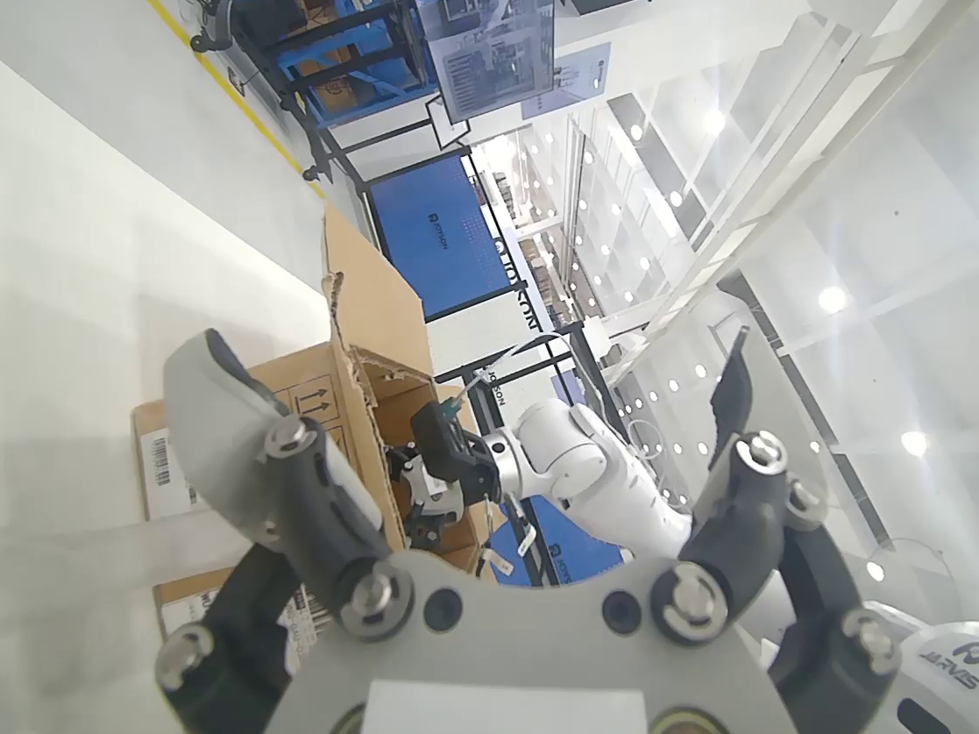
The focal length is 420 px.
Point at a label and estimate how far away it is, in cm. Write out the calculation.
Pixel: (168, 491)
Opposite edges: (160, 430), (178, 514)
Span in pixels = √((178 − 160)² + (514 − 430)²) = 86 px
Real span ≈ 6.1 cm
Distance from the camera = focal length × real span / span in pixels = 420 × 6.1 / 86 = 29.8 cm
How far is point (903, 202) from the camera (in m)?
4.123
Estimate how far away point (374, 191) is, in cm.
395.4
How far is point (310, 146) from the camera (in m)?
2.964
